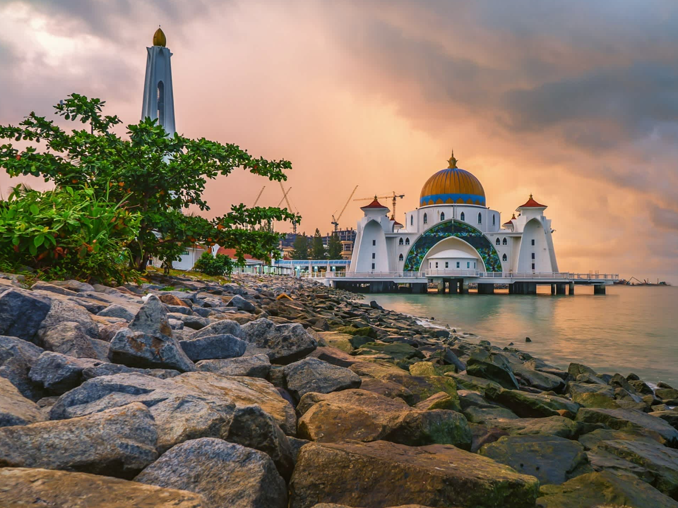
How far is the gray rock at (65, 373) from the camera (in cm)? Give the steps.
Edges: (28, 375), (102, 363)
Physical size ≈ 36.9 cm
Size in the image = √((102 - 28)² + (375 - 363)²) = 75 px
Focal length ≈ 500 px
Distance from the camera = focal length × physical size / size in the image = 500 × 36.9 / 75 = 246.0 cm
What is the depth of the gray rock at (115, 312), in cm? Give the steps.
Edges: (100, 310), (134, 317)
Physical size ≈ 28.4 cm
Size in the image = √((134 - 100)² + (317 - 310)²) = 35 px
Distance from the camera = focal length × physical size / size in the image = 500 × 28.4 / 35 = 405.7 cm
